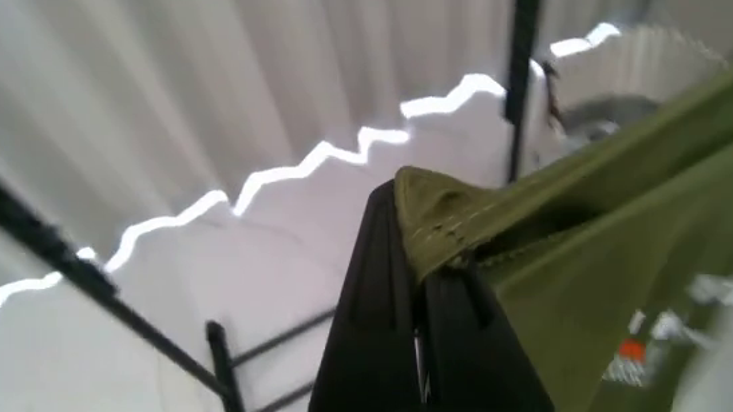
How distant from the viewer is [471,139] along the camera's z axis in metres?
1.427

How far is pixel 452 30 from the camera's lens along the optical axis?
1356mm

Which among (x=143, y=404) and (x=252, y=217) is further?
(x=252, y=217)

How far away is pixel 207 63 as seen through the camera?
3.670 feet

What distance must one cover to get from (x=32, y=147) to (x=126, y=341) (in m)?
0.540

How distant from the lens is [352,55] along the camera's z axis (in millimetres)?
1255

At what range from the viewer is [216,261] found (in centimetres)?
124.7

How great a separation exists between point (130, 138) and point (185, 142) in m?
0.138

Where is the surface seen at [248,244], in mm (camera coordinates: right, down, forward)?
(-348, 113, 1271)

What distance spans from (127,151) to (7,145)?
0.255 meters

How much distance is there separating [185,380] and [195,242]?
0.430m

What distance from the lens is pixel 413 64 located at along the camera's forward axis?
138.3cm

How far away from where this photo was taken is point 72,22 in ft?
3.048

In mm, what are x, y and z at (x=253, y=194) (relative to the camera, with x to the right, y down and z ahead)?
(-366, -37, 1398)

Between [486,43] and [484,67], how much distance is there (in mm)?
90

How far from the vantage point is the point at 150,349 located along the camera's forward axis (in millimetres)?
1084

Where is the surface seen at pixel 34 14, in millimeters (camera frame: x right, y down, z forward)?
(-698, -404, 891)

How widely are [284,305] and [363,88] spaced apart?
27.36 inches

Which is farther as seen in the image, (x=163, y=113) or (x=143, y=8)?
(x=163, y=113)

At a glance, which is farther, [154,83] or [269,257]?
[269,257]

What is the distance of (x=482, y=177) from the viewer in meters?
1.294
